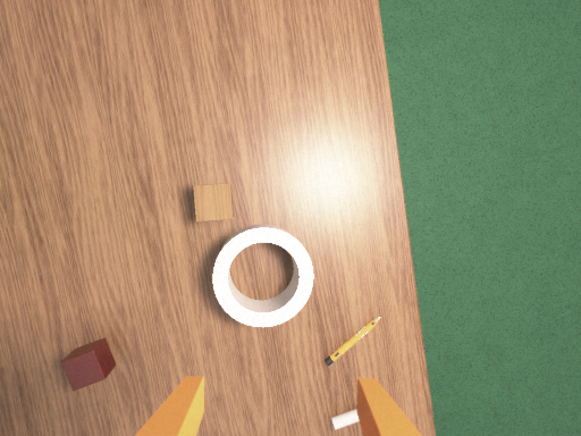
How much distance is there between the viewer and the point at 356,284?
454 mm

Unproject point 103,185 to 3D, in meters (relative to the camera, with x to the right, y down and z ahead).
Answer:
(-0.209, -0.036, 0.412)

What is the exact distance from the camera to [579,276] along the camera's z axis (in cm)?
119.4

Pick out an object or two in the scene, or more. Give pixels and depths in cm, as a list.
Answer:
- battery [345,419]: 44.9 cm
- cube [89,363]: 38.9 cm
- pen [351,341]: 44.9 cm
- block [213,202]: 38.9 cm

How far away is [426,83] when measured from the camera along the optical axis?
109.4 centimetres

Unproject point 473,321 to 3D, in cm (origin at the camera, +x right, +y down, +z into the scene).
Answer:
(57.7, 32.7, 116.0)

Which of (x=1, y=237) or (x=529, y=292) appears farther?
(x=529, y=292)

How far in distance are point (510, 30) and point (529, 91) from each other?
193 millimetres

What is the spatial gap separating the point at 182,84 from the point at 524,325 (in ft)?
4.146

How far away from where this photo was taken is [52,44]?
397mm

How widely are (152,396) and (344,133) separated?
38.5cm

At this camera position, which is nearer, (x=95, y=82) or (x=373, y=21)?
(x=95, y=82)

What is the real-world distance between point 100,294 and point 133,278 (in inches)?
1.58

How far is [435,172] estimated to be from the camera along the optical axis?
3.655ft

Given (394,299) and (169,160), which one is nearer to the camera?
(169,160)

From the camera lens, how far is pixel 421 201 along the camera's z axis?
111.5cm

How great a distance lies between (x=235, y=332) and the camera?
0.440m

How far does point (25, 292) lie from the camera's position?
409 millimetres
